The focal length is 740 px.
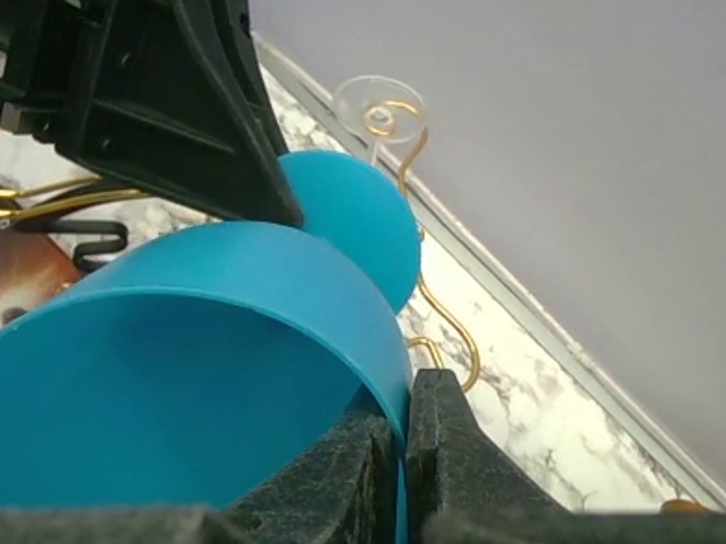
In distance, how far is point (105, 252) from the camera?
1.561 feet

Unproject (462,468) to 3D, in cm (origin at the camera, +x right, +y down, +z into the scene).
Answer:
(1.2, 2.4, 9.0)

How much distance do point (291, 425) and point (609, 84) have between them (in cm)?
50.6

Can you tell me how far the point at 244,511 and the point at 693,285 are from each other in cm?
61.2

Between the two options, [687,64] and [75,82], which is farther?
[687,64]

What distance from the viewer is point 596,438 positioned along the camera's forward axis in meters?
0.691

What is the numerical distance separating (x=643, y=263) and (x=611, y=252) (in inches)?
1.38

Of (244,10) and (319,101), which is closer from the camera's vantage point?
(244,10)

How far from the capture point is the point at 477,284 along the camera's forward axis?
0.785 metres

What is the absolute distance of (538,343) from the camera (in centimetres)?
75.1

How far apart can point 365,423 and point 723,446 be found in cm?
66.4

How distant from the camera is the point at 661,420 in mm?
709

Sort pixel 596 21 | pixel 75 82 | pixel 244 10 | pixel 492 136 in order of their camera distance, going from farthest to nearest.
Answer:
pixel 492 136
pixel 596 21
pixel 244 10
pixel 75 82

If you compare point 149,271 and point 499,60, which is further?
point 499,60

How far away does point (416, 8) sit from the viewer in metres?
0.744

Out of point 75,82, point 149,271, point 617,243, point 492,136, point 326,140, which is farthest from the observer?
point 326,140

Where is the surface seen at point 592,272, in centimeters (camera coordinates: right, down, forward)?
(22.7, 0.1, 70.3)

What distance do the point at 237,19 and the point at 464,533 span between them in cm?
27.1

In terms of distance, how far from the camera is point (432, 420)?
0.110 m

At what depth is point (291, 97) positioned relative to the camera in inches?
36.12

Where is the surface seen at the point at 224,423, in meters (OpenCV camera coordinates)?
(-0.033, 0.037, 0.181)

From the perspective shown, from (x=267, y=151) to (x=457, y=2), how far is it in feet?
1.632

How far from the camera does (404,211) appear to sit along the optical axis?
0.272 metres
